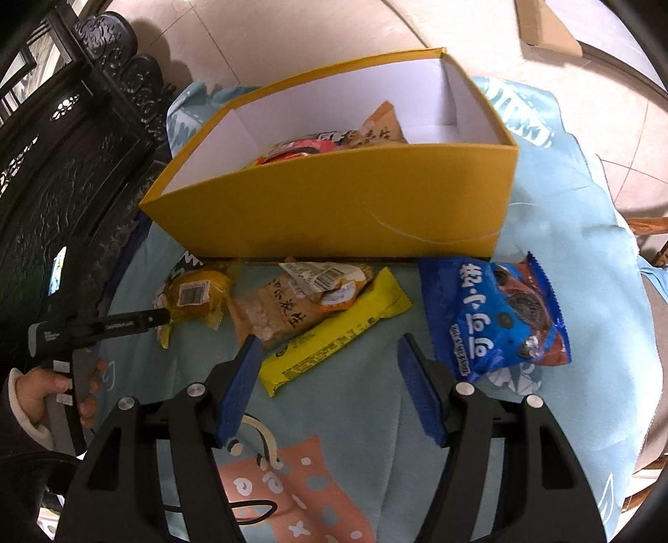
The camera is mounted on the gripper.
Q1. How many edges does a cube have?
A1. Twelve edges

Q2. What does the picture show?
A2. Several packaged snacks lie on a light blue cloth beside a yellow box with more packets inside, with black gripper jaws in the foreground.

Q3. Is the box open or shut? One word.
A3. Open

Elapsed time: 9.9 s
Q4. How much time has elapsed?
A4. 9.9 seconds have elapsed.

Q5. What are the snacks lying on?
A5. A light blue patterned cloth

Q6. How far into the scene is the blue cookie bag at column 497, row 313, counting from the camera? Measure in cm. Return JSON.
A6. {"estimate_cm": 12.7}

